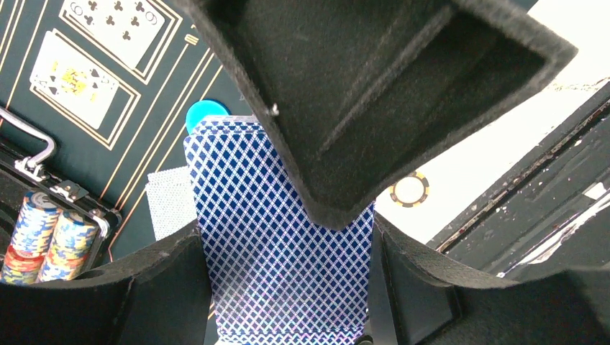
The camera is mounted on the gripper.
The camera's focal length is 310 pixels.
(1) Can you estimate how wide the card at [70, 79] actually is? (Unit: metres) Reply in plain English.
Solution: Width-wise, the card at [70, 79] comes in at 0.089 metres.
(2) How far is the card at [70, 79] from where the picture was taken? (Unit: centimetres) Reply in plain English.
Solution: Seen from the camera, the card at [70, 79] lies at a depth of 33.2 centimetres.
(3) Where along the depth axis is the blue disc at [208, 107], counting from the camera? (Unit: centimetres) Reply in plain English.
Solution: Along the camera's viewing axis, the blue disc at [208, 107] is 31.9 centimetres out.
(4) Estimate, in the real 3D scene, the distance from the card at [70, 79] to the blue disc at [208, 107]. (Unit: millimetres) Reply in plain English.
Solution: From the card at [70, 79] to the blue disc at [208, 107] it is 159 millimetres.
